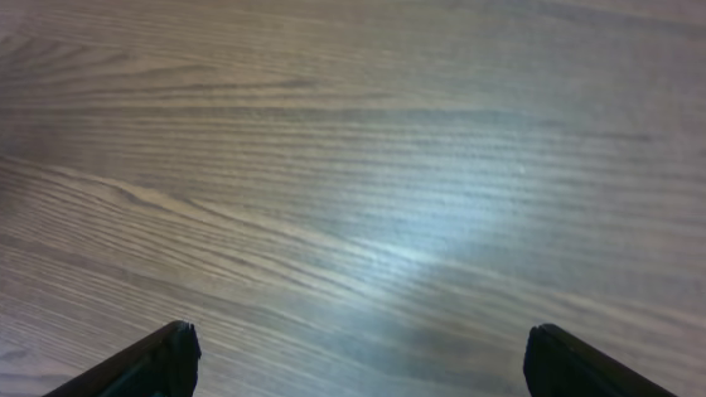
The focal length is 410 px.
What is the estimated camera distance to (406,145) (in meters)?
0.32

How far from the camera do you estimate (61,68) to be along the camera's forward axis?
401 mm

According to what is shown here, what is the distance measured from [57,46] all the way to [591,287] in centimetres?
52.2

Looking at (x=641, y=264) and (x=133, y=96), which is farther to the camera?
(x=133, y=96)

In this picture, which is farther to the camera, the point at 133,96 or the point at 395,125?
the point at 133,96

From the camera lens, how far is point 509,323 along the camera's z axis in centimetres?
28.7

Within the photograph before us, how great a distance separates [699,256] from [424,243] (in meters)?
0.18

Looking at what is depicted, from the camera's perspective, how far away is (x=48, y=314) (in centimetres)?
36.4

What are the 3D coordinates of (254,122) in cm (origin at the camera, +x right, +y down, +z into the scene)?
(-8.4, -6.5, 35.0)

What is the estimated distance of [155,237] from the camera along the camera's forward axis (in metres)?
0.35

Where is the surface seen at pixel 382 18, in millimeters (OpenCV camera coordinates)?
(25, -151, 340)

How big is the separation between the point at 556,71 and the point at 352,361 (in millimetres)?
267

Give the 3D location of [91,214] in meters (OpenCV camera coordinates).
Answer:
(-0.235, 0.015, 0.370)

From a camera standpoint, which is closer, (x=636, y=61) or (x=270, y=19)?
(x=636, y=61)

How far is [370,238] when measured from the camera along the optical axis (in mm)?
316

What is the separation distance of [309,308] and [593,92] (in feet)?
0.88

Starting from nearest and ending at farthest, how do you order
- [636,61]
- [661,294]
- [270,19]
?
[661,294] → [636,61] → [270,19]

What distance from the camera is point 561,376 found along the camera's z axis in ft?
0.26

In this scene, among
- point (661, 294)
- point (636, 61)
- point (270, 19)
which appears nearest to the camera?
point (661, 294)

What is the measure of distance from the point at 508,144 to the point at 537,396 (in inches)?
9.57

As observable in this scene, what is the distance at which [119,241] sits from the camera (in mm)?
360

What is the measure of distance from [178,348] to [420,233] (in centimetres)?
23.8

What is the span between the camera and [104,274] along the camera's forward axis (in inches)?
14.12
